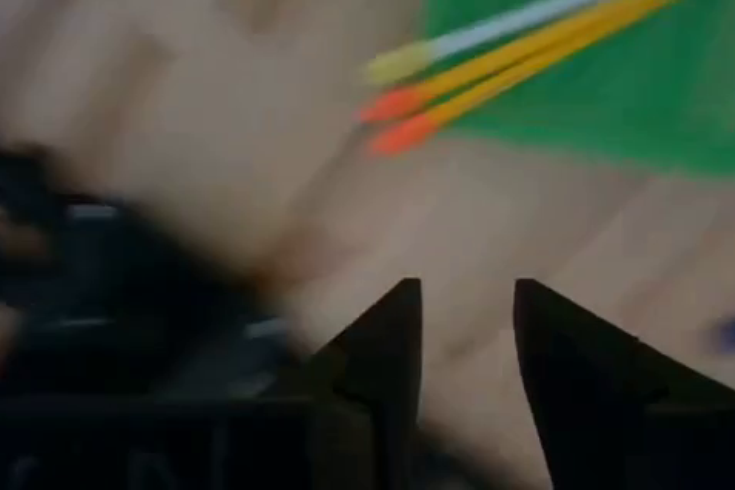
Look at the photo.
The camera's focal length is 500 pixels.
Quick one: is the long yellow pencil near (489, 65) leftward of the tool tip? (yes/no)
no

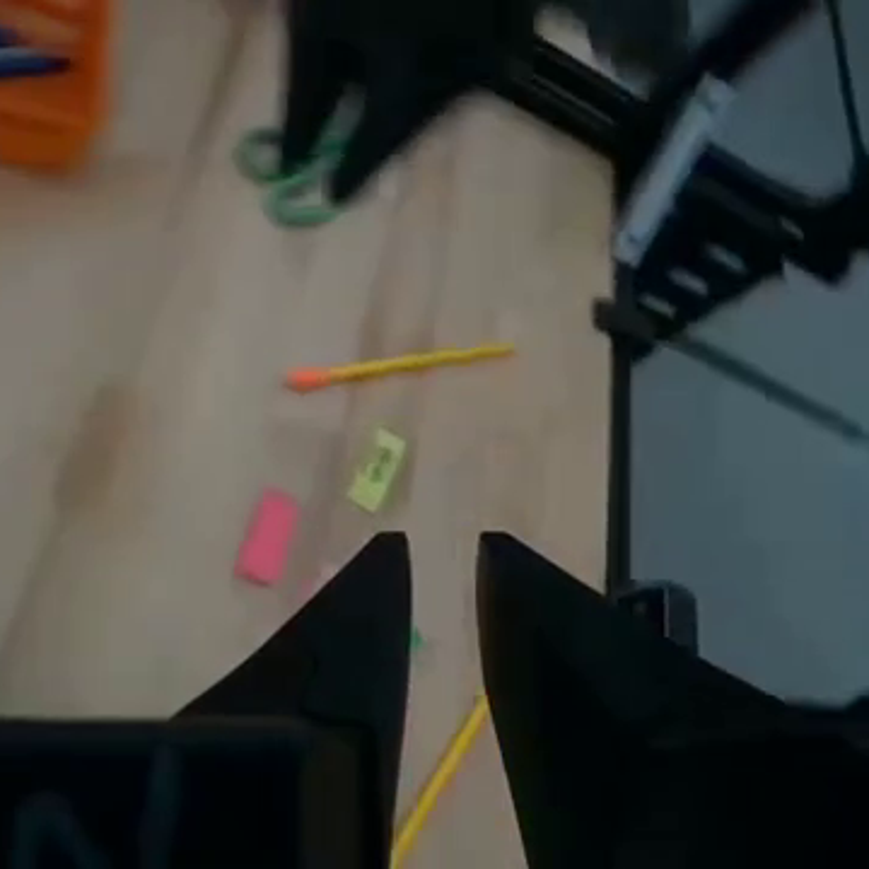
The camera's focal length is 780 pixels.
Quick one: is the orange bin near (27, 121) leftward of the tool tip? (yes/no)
yes

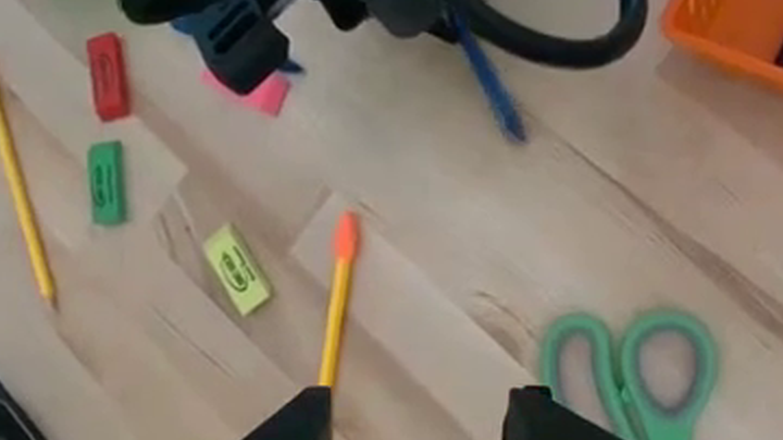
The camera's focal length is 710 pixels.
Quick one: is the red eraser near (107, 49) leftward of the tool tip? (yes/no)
yes

